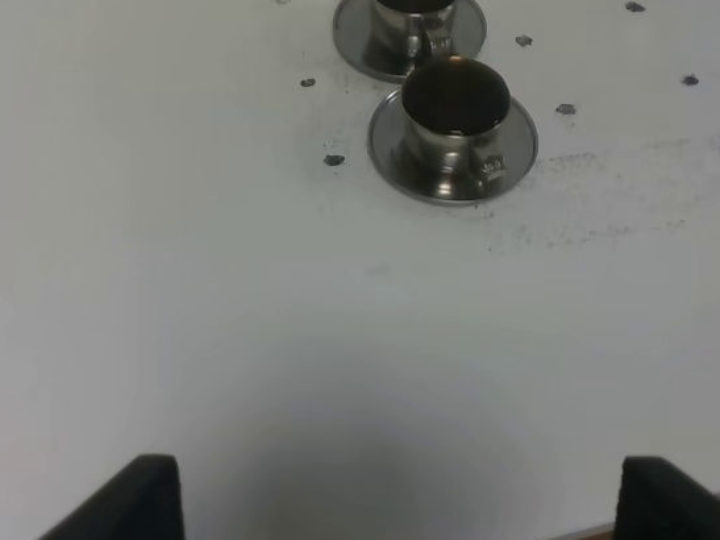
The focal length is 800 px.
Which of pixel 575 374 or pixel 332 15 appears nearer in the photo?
pixel 575 374

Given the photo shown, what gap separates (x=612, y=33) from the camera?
0.477 metres

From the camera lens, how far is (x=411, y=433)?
13.75 inches

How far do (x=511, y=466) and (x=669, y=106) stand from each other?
0.756 ft

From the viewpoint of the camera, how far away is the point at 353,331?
37.6cm

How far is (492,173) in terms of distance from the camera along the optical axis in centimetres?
40.8

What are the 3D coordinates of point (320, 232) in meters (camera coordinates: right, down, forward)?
(-0.020, -0.019, 0.405)

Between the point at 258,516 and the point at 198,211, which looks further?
the point at 198,211

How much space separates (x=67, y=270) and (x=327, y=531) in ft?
0.592

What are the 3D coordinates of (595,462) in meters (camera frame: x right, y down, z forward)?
(0.101, 0.082, 0.341)

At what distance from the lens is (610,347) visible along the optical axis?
1.212ft

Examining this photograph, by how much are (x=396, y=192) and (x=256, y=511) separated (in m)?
0.176

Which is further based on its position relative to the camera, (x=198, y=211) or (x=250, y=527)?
(x=198, y=211)

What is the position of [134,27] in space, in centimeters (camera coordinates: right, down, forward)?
(-13.4, -14.5, 48.5)

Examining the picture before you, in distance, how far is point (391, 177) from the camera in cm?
41.6

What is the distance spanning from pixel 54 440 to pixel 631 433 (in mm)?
250

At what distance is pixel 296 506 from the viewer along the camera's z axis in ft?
1.093

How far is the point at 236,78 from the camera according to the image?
0.461 meters

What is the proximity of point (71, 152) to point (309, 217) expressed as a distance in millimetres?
136

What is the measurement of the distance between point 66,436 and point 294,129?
7.73 inches

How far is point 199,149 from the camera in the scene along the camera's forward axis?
43.5 centimetres
